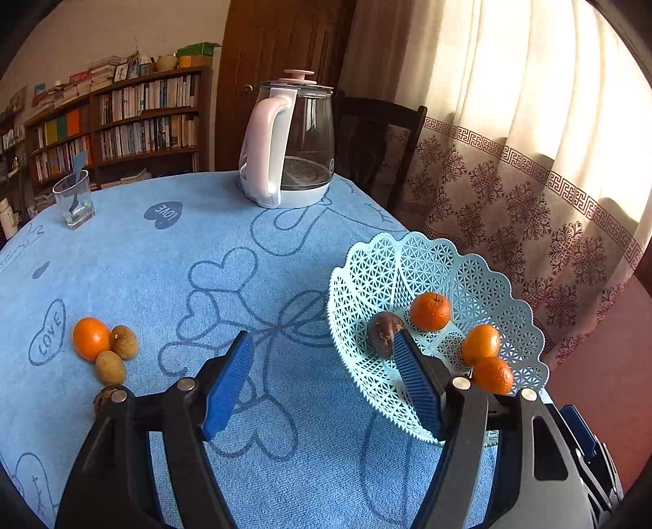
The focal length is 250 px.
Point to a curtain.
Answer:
(530, 163)

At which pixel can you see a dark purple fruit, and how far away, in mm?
(381, 332), 187 mm

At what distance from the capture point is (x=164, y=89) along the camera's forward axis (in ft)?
3.235

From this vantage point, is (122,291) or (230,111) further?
(230,111)

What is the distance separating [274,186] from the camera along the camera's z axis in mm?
321

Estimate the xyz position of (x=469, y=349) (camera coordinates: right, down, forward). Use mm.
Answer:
(132, 74, 191)

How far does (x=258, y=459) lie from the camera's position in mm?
123

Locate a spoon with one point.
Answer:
(75, 200)

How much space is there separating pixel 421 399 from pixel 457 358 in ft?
0.532

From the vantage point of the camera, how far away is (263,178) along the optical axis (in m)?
0.284

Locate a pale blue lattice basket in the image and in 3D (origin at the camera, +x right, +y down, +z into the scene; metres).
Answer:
[424, 261], at (0.110, -0.008, 0.259)

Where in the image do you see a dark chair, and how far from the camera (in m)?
(379, 138), 0.974 m

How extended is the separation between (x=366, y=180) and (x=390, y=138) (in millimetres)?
237

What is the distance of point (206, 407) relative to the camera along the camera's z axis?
2.53 inches

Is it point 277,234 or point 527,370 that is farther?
point 277,234

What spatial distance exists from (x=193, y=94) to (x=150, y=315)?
153.6 cm

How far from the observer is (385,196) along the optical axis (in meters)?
1.101

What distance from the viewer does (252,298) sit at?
22.4 centimetres

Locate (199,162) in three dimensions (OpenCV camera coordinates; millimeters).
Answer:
(-798, -686, 1373)

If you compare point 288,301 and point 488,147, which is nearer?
point 288,301

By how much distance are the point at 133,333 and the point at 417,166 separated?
3.596 feet

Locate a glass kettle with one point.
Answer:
(289, 143)

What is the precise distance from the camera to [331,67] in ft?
4.303
